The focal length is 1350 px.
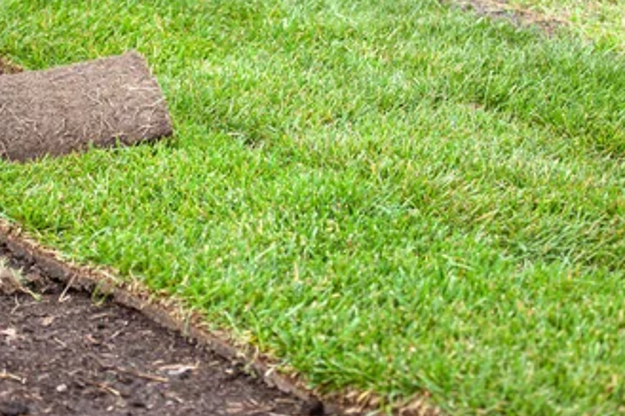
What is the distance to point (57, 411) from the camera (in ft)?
10.5

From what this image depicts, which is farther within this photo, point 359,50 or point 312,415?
point 359,50

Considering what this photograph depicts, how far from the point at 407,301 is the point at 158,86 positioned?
1394 millimetres

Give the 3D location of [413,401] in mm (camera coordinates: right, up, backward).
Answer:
(230, -443, -3131)

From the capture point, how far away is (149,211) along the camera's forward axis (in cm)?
395

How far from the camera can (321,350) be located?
330 cm

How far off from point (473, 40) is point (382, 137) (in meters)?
1.26

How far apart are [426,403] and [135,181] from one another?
1.40 metres

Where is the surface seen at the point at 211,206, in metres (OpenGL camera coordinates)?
(-0.30, 0.01, -4.01)

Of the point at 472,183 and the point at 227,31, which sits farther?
the point at 227,31

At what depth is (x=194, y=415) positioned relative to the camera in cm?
320

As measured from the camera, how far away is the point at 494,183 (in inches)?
166

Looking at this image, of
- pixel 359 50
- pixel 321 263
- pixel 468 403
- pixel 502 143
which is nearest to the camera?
pixel 468 403

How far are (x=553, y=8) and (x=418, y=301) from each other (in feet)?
9.71

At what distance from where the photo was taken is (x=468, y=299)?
3510mm

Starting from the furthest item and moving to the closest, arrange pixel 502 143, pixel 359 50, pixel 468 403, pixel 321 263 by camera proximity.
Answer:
1. pixel 359 50
2. pixel 502 143
3. pixel 321 263
4. pixel 468 403

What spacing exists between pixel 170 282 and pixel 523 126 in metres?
1.64

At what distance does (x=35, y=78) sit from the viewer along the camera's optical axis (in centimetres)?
440

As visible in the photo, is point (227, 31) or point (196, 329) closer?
point (196, 329)

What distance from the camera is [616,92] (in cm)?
506

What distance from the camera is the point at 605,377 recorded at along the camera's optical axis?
10.3 feet

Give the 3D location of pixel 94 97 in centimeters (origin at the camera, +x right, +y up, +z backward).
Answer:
(-71, 36, -439)

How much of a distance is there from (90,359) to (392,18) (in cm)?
278
